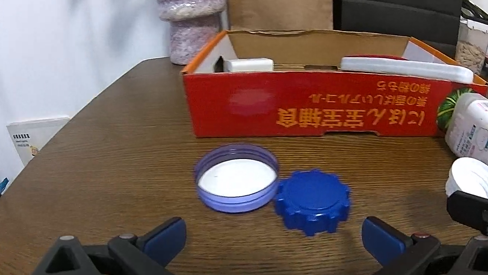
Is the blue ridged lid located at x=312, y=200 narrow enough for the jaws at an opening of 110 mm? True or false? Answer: True.
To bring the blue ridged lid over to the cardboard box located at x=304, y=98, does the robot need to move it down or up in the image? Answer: Up.
